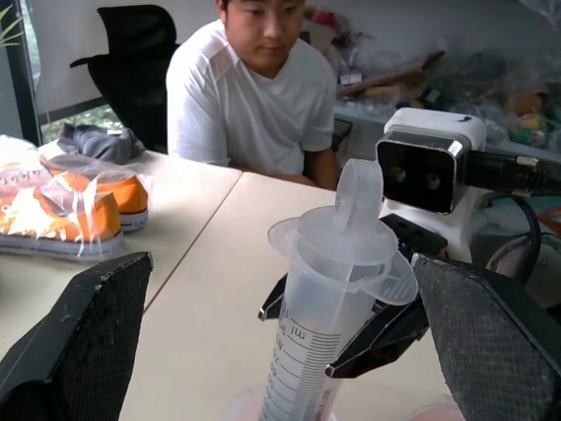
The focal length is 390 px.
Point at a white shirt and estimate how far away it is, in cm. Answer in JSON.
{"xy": [255, 98], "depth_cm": 85.8}
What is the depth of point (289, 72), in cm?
86.2
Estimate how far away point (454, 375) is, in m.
0.082
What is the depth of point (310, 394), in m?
0.185
